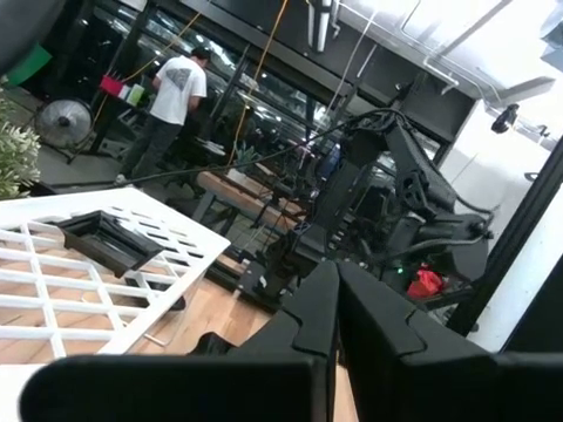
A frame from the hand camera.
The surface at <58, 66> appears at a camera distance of 4.58 m.
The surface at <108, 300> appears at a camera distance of 0.24 m.
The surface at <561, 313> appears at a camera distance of 2.19 m.
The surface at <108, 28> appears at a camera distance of 4.45 m.
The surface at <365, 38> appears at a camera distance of 4.11 m.
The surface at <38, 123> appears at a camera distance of 3.69 m.
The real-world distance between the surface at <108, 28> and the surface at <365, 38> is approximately 2.92 m.
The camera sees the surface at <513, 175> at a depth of 3.81 m.
